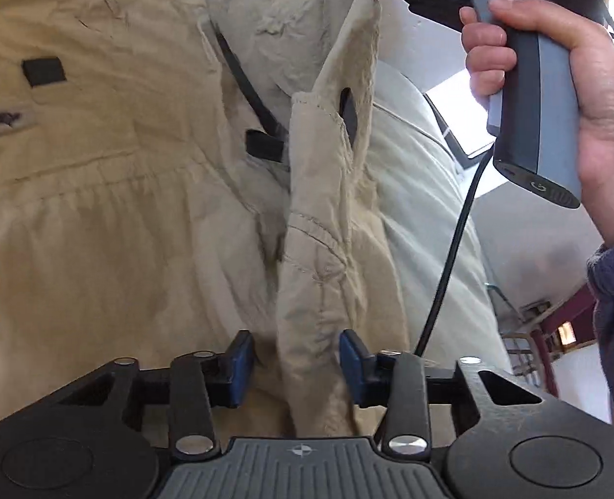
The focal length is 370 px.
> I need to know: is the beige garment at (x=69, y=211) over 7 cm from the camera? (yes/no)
Yes.
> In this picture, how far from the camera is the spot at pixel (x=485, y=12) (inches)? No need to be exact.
5
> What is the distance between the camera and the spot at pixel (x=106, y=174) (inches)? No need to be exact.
7
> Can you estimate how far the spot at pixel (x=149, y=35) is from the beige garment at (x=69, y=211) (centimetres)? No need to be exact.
22
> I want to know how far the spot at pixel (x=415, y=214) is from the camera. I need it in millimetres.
367
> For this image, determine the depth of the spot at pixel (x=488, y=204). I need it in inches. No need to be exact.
48
